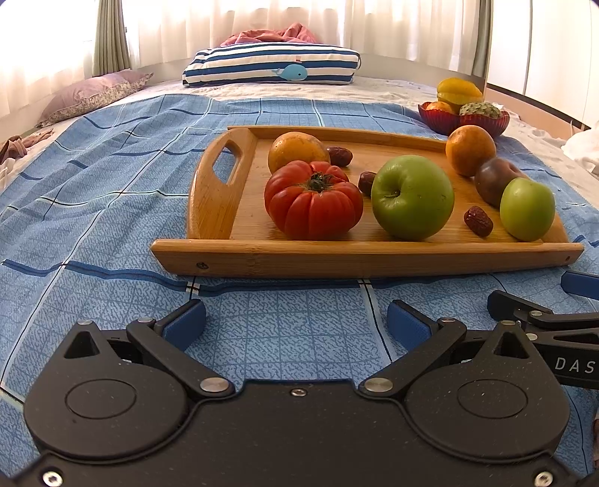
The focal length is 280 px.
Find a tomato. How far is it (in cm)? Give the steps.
Pixel: (310, 200)
Opposite edges: (264, 199), (362, 201)
Apparent size = sqrt((362 - 264)**2 + (201 - 199)**2) = 98 px
Actual size ~ 6.4 cm
Depth = focal length * actual size / apparent size = 280 * 6.4 / 98 = 18.3 cm
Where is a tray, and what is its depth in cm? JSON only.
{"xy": [250, 252], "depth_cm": 15.4}
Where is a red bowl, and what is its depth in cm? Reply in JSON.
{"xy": [444, 122], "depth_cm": 47.9}
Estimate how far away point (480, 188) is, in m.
0.251
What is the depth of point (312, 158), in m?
0.215
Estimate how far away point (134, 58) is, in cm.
122.4
